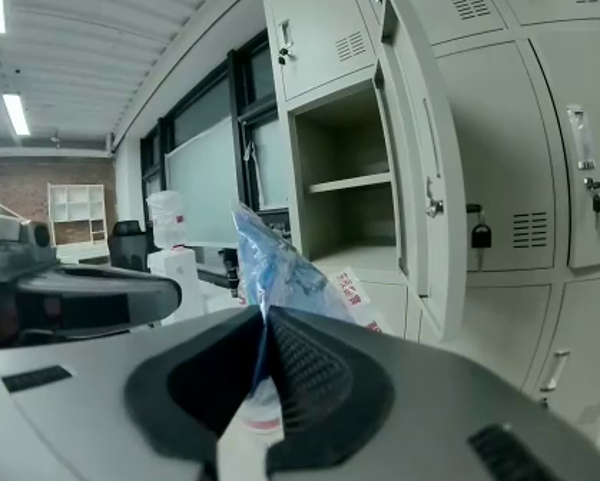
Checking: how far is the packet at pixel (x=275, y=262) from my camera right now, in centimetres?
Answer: The packet at pixel (x=275, y=262) sits about 12.8 centimetres away.
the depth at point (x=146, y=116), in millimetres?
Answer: 2311 millimetres.
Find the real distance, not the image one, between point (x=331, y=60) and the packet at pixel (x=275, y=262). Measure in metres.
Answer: That's roughly 0.548 metres.
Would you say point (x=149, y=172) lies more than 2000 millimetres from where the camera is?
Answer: yes
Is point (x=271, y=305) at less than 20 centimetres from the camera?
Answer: yes
